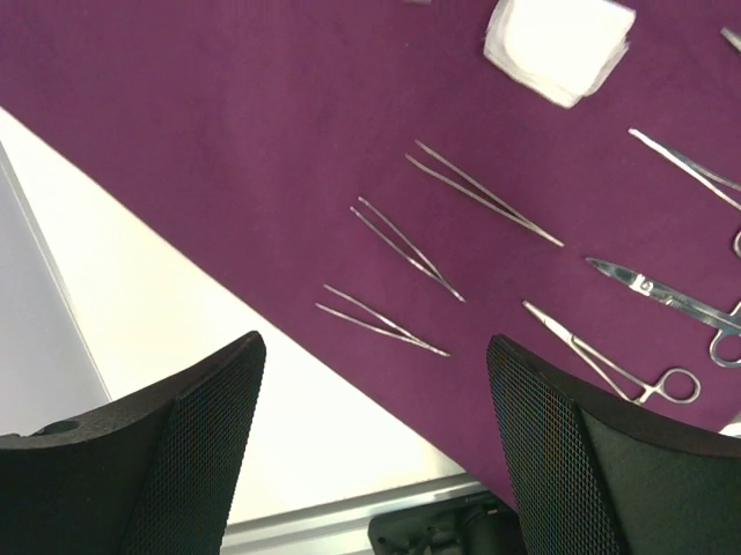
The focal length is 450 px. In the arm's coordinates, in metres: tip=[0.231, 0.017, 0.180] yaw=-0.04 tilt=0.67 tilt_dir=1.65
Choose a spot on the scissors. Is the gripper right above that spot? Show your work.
Scissors: at (591, 355)
Spot straight below the gripper: (400, 263)
Error right in the image: about 0.136 m
Error up in the image: about -0.065 m
Image right, in the arm's axes = (cos(yaw), sin(yaw)) = (cos(-0.04), sin(-0.04)) = (0.999, -0.040)
Image up, in the arm's axes = (-sin(yaw), cos(yaw)) = (0.040, 0.999)
Move = error right * image right + error up * image up = 0.136 * (0.999, -0.040) + (-0.065) * (0.040, 0.999) = (0.133, -0.070) m
Goal = tip + move = (0.231, 0.017) + (0.133, -0.070) = (0.364, -0.053) m
Distance to move = sqrt(0.133^2 + (-0.070)^2) = 0.150 m
Lined up (within 0.02 m)? 0.150 >= 0.02, so no
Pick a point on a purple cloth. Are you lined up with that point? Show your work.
Purple cloth: at (237, 121)
Spot straight below the gripper: (400, 263)
Error right in the image: about -0.110 m
Error up in the image: about 0.094 m
Image right, in the arm's axes = (cos(yaw), sin(yaw)) = (cos(-0.04), sin(-0.04)) = (0.999, -0.040)
Image up, in the arm's axes = (-sin(yaw), cos(yaw)) = (0.040, 0.999)
Move = error right * image right + error up * image up = -0.110 * (0.999, -0.040) + 0.094 * (0.040, 0.999) = (-0.106, 0.098) m
Goal = tip + move = (0.231, 0.017) + (-0.106, 0.098) = (0.125, 0.115) m
Distance to move = sqrt((-0.106)^2 + 0.098^2) = 0.144 m
Lined up (within 0.02 m)? 0.144 >= 0.02, so no
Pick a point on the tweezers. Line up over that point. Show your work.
Tweezers: at (494, 202)
Spot straight below the gripper: (400, 263)
Error right in the image: about 0.062 m
Error up in the image: about 0.042 m
Image right, in the arm's axes = (cos(yaw), sin(yaw)) = (cos(-0.04), sin(-0.04)) = (0.999, -0.040)
Image up, in the arm's axes = (-sin(yaw), cos(yaw)) = (0.040, 0.999)
Move = error right * image right + error up * image up = 0.062 * (0.999, -0.040) + 0.042 * (0.040, 0.999) = (0.064, 0.039) m
Goal = tip + move = (0.231, 0.017) + (0.064, 0.039) = (0.295, 0.056) m
Distance to move = sqrt(0.064^2 + 0.039^2) = 0.075 m
Lined up already (within 0.02 m)? 0.075 >= 0.02, so no
